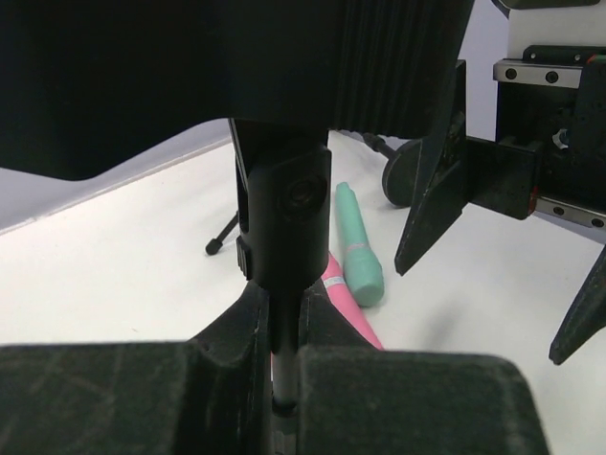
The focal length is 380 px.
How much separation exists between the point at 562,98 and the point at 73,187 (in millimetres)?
617

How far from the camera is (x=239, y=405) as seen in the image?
0.051 m

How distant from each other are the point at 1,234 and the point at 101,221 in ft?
0.413

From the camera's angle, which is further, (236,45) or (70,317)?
(70,317)

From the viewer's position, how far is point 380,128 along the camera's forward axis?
70 millimetres

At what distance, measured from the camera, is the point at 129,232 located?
0.517m

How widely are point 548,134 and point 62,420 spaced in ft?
0.811

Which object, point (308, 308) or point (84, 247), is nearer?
point (308, 308)

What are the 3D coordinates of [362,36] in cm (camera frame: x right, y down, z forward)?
(1.0, -3.1, 6.1)

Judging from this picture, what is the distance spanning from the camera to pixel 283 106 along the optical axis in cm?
7.0

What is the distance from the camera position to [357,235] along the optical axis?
0.471 meters

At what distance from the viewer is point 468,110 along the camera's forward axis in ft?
1.989

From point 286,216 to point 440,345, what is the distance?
0.358 m

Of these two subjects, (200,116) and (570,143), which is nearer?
(200,116)

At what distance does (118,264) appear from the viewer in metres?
0.467

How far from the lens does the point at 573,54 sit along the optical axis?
0.176 meters

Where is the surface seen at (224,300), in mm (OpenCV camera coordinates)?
(-90, 83, 429)
